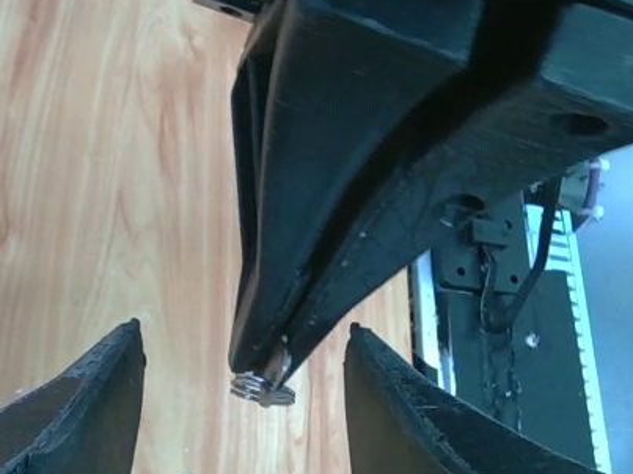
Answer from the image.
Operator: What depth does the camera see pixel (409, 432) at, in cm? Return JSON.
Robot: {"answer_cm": 9.0}
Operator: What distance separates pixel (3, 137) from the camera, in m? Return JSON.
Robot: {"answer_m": 0.384}
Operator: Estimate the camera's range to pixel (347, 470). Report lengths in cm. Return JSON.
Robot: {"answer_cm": 38.5}
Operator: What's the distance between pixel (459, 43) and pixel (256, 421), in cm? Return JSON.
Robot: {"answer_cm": 32.2}
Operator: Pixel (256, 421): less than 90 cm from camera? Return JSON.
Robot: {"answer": true}
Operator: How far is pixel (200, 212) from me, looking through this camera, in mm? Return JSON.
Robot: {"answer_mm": 413}
